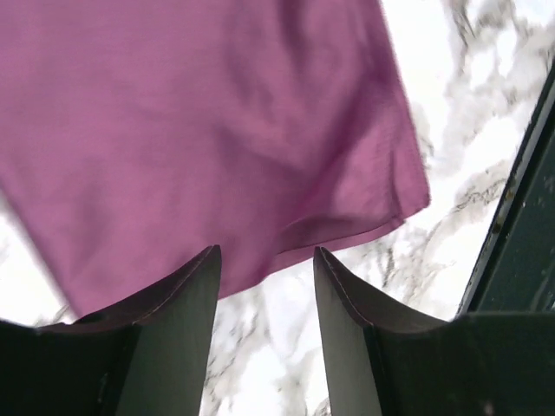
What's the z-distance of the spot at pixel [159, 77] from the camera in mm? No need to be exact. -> 192
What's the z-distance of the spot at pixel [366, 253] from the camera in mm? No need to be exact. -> 241
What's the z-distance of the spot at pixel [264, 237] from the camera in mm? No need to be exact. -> 223
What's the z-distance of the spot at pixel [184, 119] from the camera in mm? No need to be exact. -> 200
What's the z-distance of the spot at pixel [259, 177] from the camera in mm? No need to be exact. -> 213
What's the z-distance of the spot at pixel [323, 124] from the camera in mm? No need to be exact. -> 208
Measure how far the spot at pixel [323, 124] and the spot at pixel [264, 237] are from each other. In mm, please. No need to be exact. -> 80
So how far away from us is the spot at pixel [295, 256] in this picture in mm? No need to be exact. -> 230
